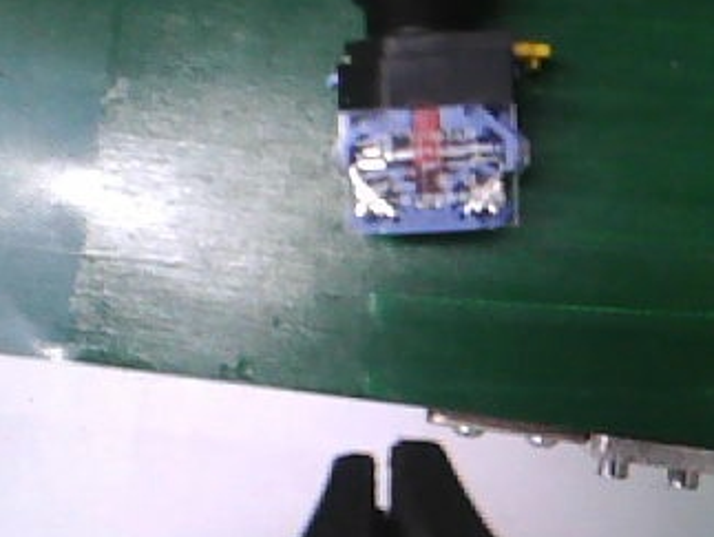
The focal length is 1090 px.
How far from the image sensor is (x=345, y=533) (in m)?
0.093

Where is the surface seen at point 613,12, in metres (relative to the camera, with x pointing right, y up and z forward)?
(0.052, 0.052, 0.218)

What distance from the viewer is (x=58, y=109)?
0.730 ft

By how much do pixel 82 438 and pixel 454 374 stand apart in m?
0.119

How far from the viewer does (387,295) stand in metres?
0.220

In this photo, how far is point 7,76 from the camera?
22.3 cm

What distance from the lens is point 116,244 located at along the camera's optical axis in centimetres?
22.2

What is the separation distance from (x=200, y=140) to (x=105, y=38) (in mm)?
28

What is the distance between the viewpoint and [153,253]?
0.222 metres

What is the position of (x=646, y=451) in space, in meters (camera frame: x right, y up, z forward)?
(0.058, -0.036, 0.217)

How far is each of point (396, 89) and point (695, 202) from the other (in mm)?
65

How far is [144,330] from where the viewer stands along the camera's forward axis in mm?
222

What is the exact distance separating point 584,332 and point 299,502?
105 millimetres

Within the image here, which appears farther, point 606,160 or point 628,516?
point 628,516

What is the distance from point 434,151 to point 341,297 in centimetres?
3.6

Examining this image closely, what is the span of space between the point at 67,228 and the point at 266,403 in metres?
0.087

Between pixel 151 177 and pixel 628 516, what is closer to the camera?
pixel 151 177

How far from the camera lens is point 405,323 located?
0.220m

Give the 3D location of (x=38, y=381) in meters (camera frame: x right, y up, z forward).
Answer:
(-0.084, -0.030, 0.291)

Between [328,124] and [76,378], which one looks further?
[76,378]

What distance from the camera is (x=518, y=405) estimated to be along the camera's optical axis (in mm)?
219
